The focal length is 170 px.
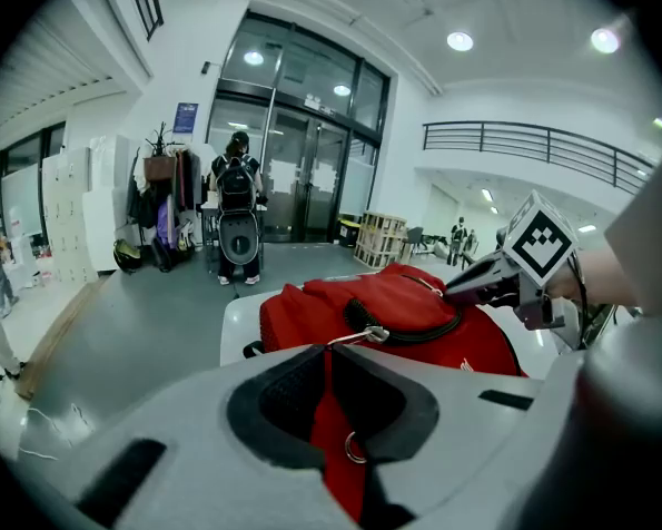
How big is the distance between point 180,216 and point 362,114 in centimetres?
395.6

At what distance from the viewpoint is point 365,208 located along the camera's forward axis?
3986 millimetres

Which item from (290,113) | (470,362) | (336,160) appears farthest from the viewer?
(336,160)

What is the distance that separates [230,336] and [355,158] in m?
3.978

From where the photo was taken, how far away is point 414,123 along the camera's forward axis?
3.245 metres

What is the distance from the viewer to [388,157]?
3.304m

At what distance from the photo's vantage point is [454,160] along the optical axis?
10.028 feet

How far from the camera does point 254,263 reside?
5.326 ft

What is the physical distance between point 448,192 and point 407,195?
2410 mm

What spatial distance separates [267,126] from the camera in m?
2.158

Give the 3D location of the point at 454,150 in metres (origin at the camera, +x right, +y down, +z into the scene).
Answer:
(2.915, -2.669, 2.997)

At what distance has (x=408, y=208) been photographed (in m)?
4.311

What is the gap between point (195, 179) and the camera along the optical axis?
1.603m

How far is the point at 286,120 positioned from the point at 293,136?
296mm

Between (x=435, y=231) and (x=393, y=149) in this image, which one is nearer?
(x=393, y=149)

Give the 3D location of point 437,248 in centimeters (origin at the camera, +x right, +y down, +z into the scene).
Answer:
(364.5, -54.6, 521.5)

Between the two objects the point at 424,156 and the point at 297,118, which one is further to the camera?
the point at 424,156

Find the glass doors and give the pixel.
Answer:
(287,177)
